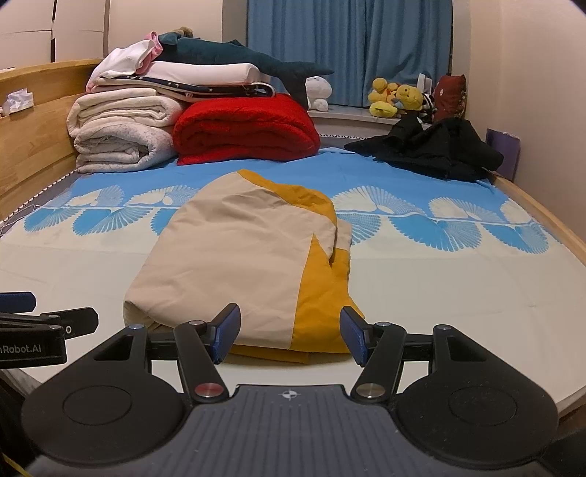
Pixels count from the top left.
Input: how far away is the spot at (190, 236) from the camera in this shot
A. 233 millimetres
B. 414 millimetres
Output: B
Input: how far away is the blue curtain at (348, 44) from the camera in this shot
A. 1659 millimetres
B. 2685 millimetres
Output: A
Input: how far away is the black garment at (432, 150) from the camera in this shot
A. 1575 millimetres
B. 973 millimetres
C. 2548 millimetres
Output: B
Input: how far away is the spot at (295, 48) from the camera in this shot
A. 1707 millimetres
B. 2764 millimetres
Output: A
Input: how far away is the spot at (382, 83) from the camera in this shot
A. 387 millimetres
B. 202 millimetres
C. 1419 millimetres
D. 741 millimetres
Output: C
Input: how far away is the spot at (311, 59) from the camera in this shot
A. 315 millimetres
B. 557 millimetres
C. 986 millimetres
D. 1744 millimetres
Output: D
